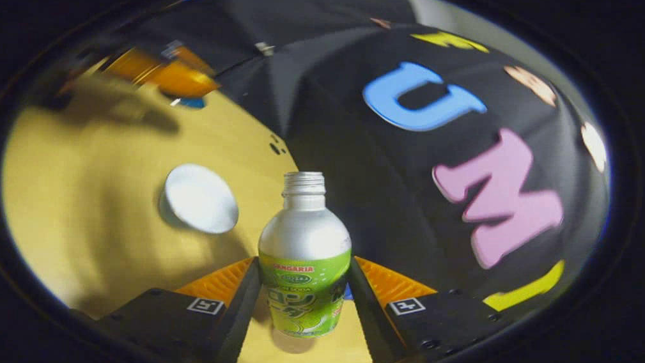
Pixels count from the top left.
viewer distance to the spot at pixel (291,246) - 107 mm
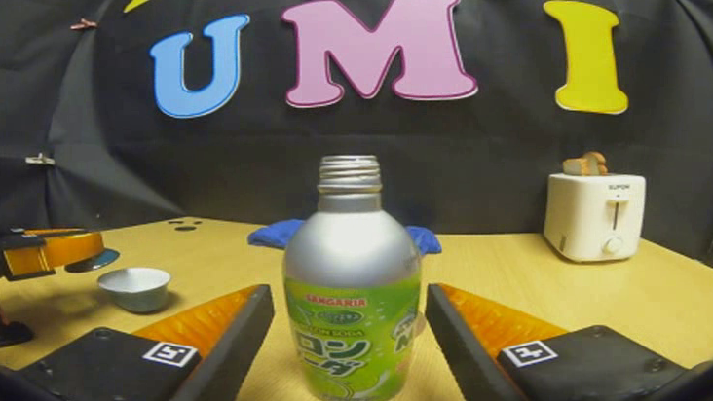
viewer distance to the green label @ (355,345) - 151 mm
